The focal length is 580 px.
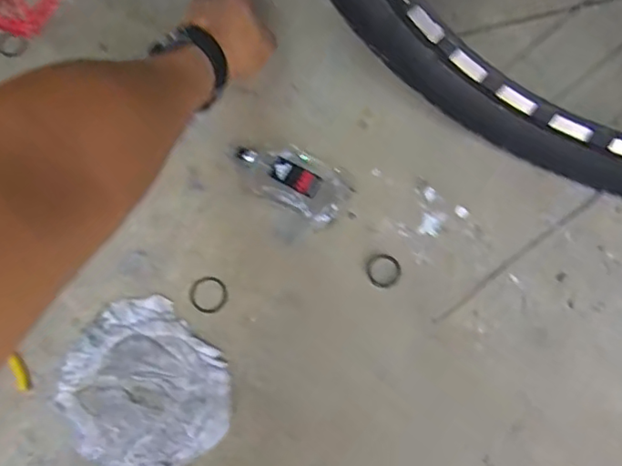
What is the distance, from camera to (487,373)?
1.821 feet

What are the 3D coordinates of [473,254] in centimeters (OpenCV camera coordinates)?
(16.5, 2.2, 59.0)

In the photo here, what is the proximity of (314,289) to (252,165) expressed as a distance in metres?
0.146

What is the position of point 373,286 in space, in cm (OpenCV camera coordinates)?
(6.3, 5.4, 58.3)

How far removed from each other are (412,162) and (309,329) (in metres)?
0.209

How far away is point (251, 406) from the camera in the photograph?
1.813 feet

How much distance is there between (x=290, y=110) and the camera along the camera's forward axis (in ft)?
2.063

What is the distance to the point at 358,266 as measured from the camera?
58.8 cm

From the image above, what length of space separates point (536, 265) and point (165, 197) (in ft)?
1.265

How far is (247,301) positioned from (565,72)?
455mm

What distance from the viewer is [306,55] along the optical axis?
26.22 inches

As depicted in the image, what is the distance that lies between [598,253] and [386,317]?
0.226m

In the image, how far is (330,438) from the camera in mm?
549

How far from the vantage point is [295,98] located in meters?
0.638

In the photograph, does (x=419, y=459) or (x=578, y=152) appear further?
(x=578, y=152)

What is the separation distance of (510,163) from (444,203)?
0.082m

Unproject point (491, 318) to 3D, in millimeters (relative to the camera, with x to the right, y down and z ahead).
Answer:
(178, 84, 573)

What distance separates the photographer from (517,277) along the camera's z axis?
58.5 centimetres

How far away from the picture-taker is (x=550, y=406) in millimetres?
552

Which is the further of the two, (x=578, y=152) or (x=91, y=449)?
(x=578, y=152)

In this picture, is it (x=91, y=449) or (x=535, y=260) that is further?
(x=535, y=260)
